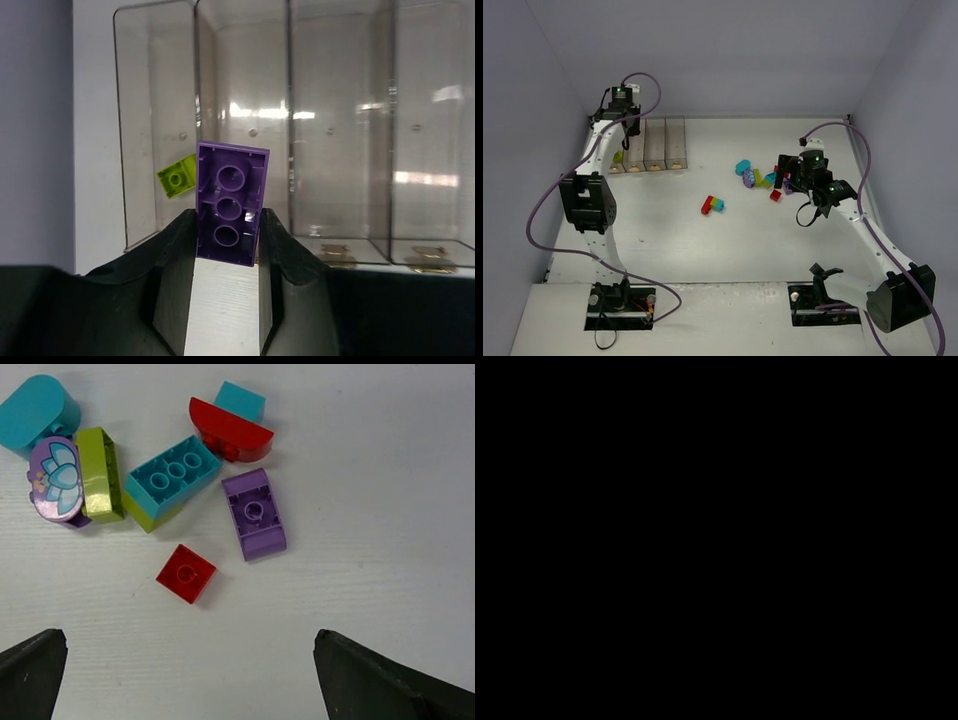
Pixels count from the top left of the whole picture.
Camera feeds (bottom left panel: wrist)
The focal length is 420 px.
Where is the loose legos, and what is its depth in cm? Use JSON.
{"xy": [171, 481], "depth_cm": 28.6}
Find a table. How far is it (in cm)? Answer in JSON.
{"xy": [403, 498], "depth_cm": 29.7}
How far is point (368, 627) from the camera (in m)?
0.297
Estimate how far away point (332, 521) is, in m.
0.303
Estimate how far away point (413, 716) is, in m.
0.082
